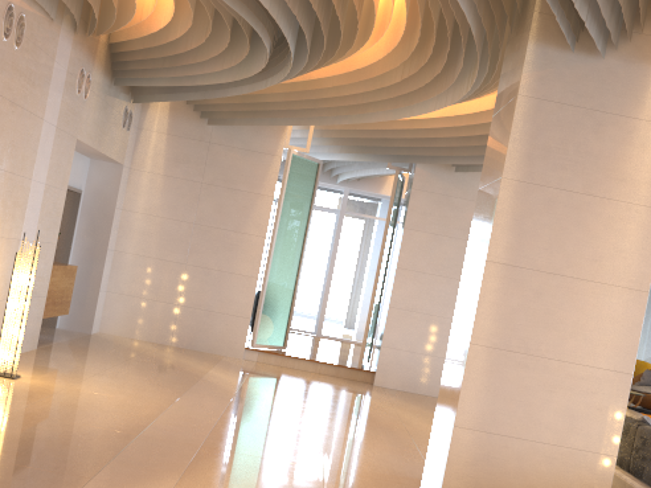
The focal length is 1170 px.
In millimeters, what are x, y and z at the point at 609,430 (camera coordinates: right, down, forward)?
(2115, 1390, 8613)

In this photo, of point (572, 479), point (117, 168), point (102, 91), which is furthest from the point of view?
point (117, 168)

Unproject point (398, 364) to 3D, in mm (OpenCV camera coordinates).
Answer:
(1145, 1877, 18180)

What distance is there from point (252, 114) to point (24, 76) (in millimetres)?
5874

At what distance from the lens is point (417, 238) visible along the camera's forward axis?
18.2 metres

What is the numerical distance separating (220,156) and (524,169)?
1038cm

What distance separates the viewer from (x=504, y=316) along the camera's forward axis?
862 cm

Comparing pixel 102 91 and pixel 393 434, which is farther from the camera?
pixel 102 91

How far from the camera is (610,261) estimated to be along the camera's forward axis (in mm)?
8641

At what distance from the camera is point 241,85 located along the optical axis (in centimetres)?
1425

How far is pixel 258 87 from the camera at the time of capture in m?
13.7

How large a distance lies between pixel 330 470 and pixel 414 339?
8.87m

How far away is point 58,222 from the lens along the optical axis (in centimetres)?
1430

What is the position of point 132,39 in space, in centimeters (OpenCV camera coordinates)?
(-233, -248, 1446)

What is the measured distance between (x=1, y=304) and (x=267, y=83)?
12.4 feet

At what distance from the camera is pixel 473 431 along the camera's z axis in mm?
8601

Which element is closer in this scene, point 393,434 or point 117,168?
point 393,434

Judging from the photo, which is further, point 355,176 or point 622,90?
point 355,176

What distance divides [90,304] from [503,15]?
10243 millimetres

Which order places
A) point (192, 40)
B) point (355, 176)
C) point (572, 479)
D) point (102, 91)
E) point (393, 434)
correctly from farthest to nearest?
point (355, 176) > point (102, 91) > point (192, 40) > point (393, 434) > point (572, 479)

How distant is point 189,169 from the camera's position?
18516 mm

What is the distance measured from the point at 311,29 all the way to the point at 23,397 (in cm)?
420

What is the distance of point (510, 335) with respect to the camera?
8624 mm
